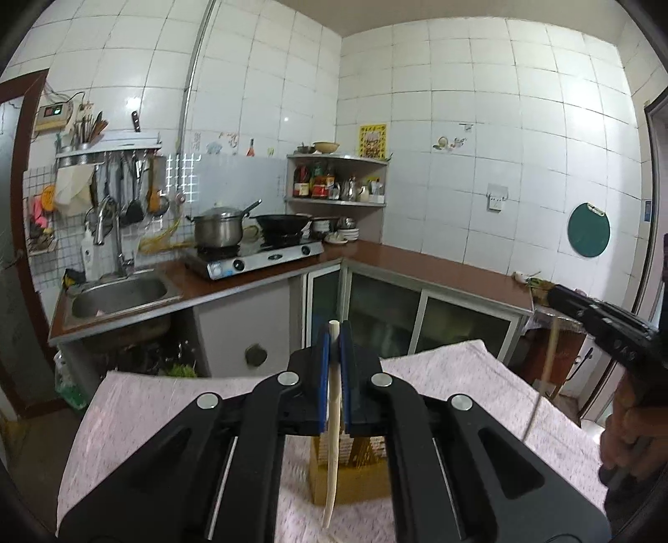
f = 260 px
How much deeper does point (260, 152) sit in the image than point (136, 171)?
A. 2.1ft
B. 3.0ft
A
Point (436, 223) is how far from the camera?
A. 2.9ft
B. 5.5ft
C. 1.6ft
B
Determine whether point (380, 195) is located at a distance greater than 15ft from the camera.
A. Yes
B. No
B
